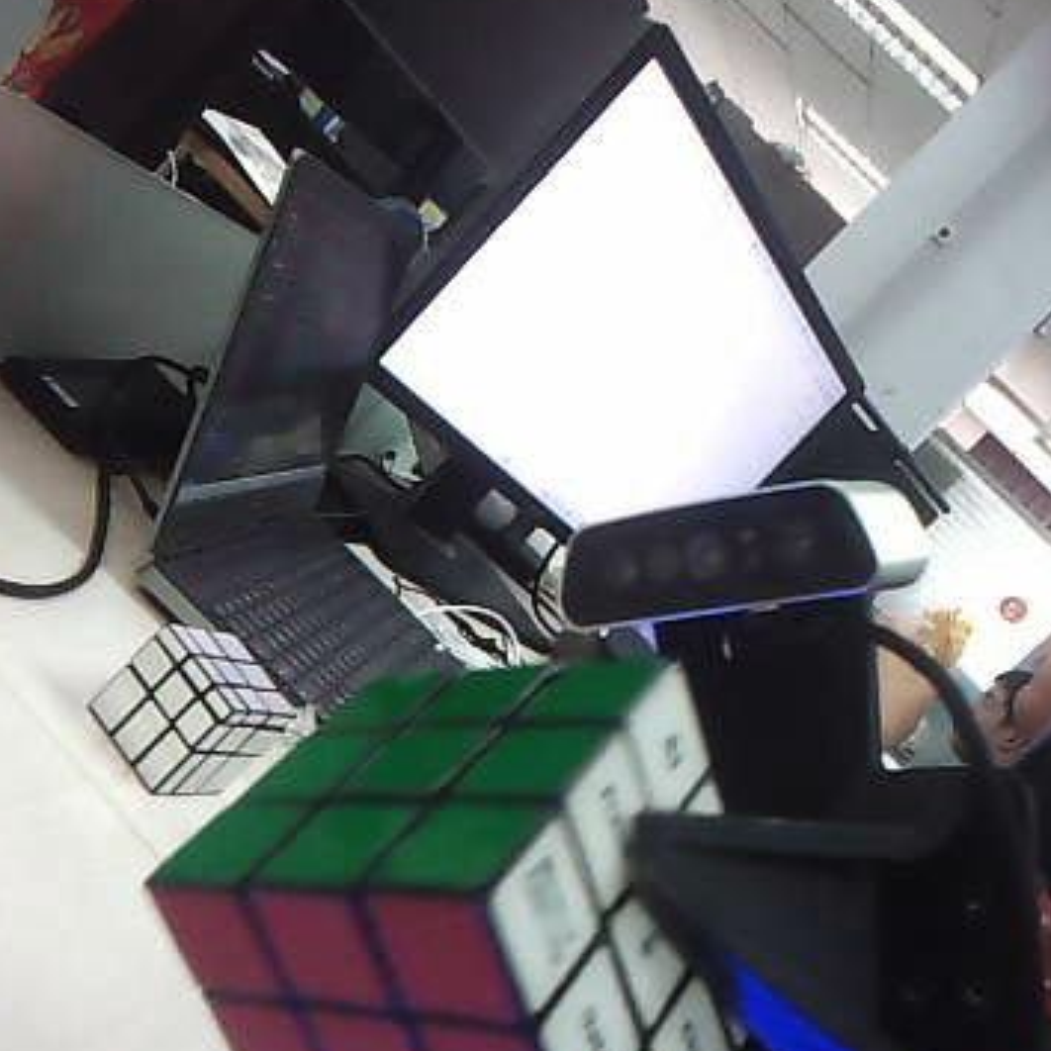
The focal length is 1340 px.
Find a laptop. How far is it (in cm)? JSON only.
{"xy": [247, 562], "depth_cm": 89.1}
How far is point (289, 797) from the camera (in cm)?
18.7
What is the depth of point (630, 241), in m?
1.199
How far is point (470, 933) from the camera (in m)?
0.151
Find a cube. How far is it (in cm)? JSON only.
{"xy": [194, 708], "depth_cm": 61.5}
